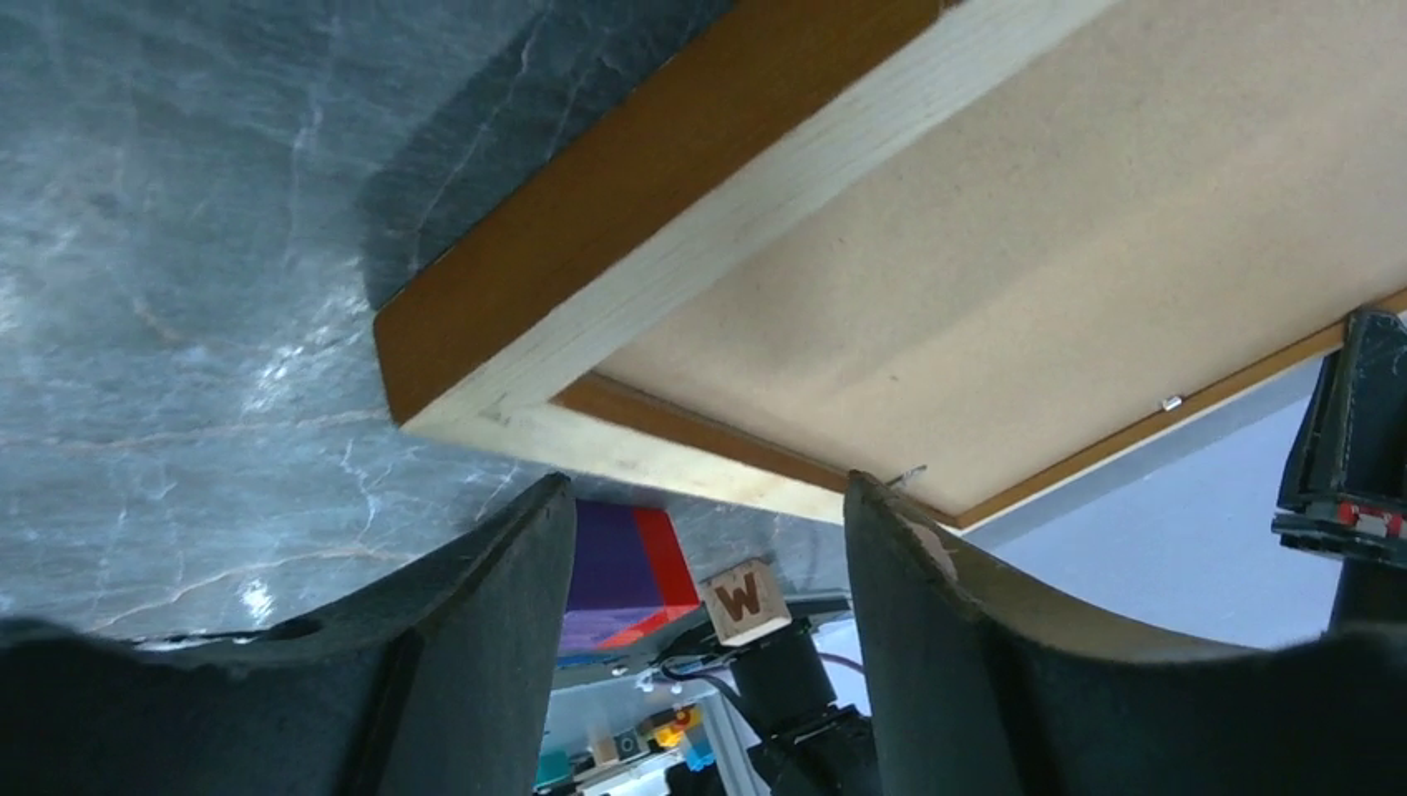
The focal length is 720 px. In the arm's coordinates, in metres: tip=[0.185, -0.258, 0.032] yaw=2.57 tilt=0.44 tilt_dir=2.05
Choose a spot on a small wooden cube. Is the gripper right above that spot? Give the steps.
Small wooden cube: at (745, 601)
Going straight down, the gripper lands at: (691, 458)
Offset right in the picture ≈ 0.021 m
Offset up in the picture ≈ -0.204 m
Picture right, in the arm's axes = (cos(yaw), sin(yaw)) = (cos(2.57), sin(2.57)) = (-0.841, 0.541)
Picture up, in the arm's axes = (-sin(yaw), cos(yaw)) = (-0.541, -0.841)
Move = offset right · picture right + offset up · picture up = 0.021 · (-0.841, 0.541) + (-0.204) · (-0.541, -0.841) = (0.093, 0.183) m
Target = tip + move = (0.185, -0.258) + (0.093, 0.183) = (0.278, -0.075) m
Length of the move = √(0.093² + 0.183²) = 0.205 m
Lined up (within 0.02 m)? 0.205 ≥ 0.02, so no
